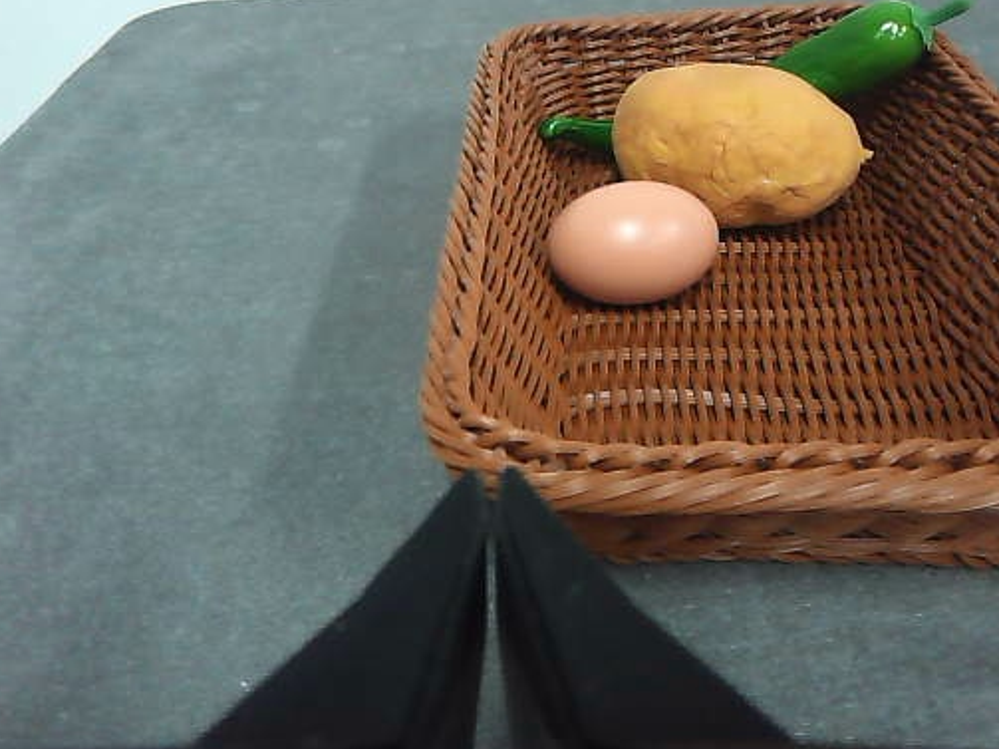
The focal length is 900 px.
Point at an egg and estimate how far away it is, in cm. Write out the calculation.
Pixel: (628, 243)
Endpoints: (549, 242), (717, 242)
Size in the image = 717 − 549 = 168 px
True size ≈ 5.8 cm
Distance = focal length × true size ÷ size in the image = 900 × 5.8 ÷ 168 = 31.1 cm
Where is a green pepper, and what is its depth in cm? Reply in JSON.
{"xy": [880, 38], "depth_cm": 36.2}
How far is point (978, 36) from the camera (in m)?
0.536
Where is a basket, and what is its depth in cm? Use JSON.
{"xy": [880, 382], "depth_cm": 28.6}
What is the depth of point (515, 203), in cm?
32.3
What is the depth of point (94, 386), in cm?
32.5
